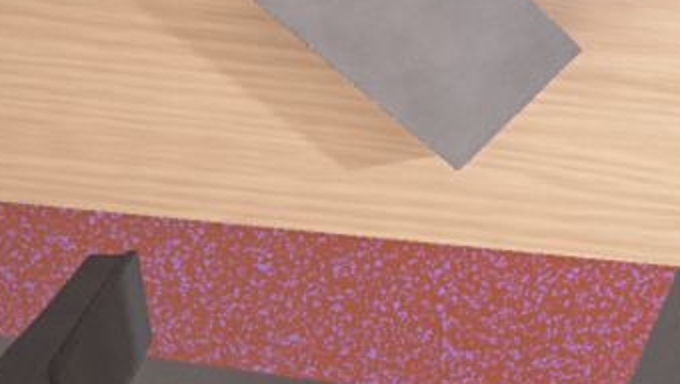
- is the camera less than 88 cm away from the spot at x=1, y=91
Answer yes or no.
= Yes
